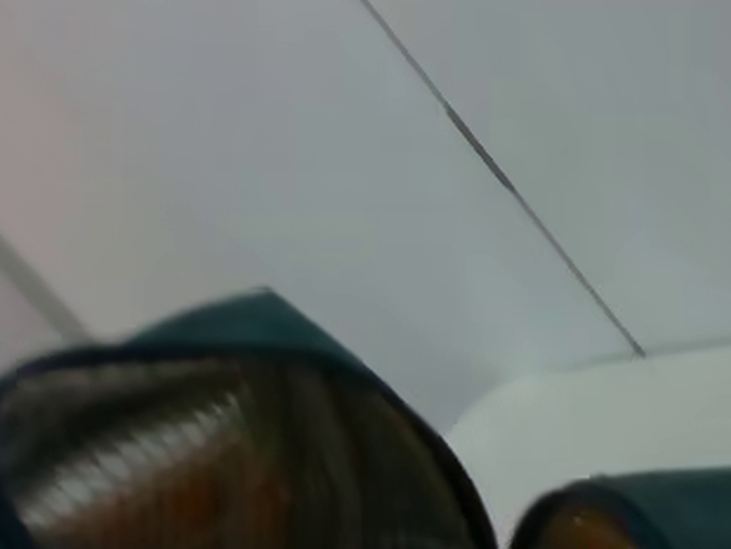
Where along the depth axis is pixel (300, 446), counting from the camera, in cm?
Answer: About 32.8 centimeters.
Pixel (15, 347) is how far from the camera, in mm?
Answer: 1394 millimeters, roughly.
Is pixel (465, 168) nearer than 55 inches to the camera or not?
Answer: yes
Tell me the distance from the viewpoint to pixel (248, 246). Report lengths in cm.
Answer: The depth is 92.5 centimeters.
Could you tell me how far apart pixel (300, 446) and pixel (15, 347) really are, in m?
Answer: They're about 1.111 meters apart.
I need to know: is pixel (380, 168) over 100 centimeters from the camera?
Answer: no
